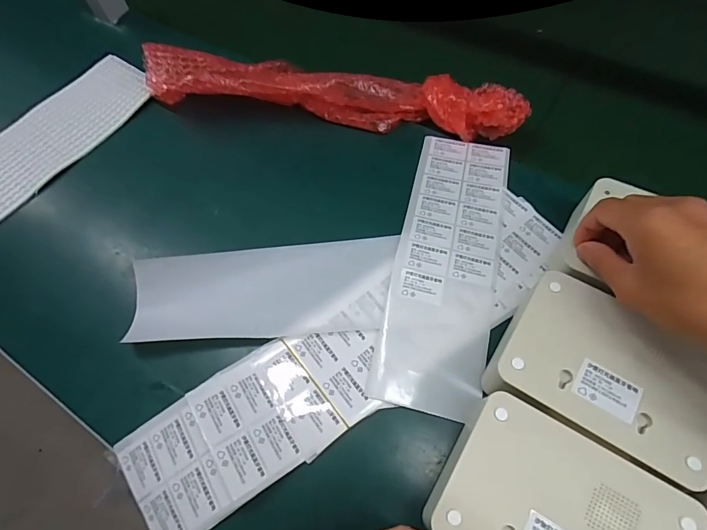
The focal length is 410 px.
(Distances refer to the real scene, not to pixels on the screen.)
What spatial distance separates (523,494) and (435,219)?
0.794 ft

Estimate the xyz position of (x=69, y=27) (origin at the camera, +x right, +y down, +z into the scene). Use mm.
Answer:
(-444, -372, 635)

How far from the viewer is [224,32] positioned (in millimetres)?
694

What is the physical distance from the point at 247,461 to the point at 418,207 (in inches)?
10.82

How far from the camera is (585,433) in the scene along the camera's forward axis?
0.27 m

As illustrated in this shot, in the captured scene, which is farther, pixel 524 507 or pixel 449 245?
pixel 449 245

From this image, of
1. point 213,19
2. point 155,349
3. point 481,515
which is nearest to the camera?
point 481,515

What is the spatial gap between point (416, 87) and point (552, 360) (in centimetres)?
33.2

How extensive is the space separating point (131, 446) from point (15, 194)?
1.075ft

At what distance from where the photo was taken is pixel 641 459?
258mm

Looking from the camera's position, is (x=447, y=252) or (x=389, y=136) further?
(x=389, y=136)

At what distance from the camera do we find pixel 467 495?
0.843 ft

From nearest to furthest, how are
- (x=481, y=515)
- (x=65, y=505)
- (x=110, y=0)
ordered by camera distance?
(x=481, y=515)
(x=110, y=0)
(x=65, y=505)

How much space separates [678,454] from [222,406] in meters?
0.32

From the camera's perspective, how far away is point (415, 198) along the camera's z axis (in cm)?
41.7

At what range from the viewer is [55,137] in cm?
49.5

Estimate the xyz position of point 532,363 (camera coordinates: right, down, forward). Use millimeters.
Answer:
(128, 71, 290)

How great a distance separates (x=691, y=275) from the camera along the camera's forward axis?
23.5cm

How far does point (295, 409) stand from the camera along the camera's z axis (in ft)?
1.10

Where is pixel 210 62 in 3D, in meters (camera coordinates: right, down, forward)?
(-0.160, -0.227, 0.454)

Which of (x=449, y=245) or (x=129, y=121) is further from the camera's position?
(x=129, y=121)

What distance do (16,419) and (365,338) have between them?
140.1cm

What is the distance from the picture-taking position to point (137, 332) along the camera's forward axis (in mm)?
370
